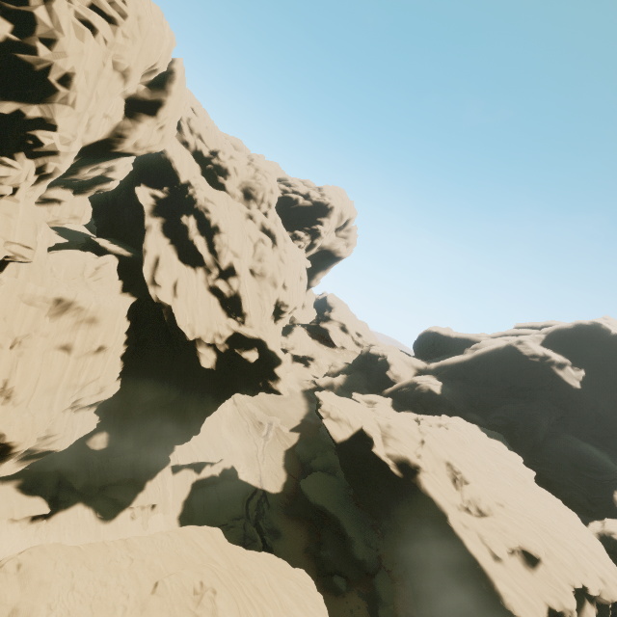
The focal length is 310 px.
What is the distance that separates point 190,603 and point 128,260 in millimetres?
30938

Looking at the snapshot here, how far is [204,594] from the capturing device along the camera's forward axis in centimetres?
1600

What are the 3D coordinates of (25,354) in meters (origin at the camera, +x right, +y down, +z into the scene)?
(-18.66, 3.02, 20.34)

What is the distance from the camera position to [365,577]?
36062 millimetres

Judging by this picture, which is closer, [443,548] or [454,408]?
[443,548]

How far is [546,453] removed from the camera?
171 feet

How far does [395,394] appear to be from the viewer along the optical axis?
66688mm

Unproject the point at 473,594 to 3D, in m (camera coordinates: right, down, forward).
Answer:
(14.75, 25.49, 27.52)

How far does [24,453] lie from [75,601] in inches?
617

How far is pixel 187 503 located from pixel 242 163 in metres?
50.0

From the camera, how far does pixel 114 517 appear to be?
98.7 feet

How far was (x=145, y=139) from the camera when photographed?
1041 inches

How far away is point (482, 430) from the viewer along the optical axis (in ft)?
168

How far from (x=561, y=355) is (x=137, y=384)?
73.8m

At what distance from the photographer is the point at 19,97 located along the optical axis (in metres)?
17.4

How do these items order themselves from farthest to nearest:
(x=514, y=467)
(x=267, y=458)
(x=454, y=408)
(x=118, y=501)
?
1. (x=454, y=408)
2. (x=267, y=458)
3. (x=514, y=467)
4. (x=118, y=501)

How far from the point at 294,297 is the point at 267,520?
106ft

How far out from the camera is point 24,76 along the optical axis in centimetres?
1678

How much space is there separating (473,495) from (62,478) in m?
42.5

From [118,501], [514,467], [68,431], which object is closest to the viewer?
[68,431]

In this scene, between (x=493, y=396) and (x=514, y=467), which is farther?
(x=493, y=396)

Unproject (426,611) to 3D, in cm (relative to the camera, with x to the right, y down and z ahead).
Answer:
(1101, 2826, 2875)

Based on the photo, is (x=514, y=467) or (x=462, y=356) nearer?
(x=514, y=467)
